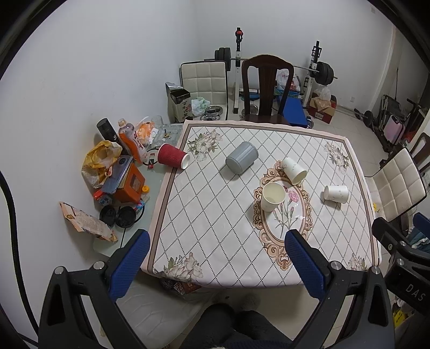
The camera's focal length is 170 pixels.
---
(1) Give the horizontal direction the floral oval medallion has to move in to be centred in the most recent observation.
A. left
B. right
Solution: A. left
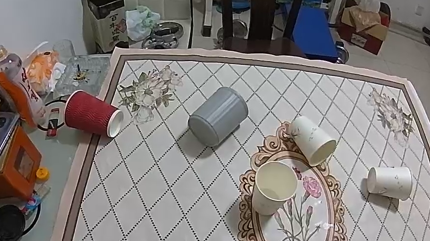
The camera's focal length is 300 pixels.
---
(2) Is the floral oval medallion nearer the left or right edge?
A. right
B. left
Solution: A. right
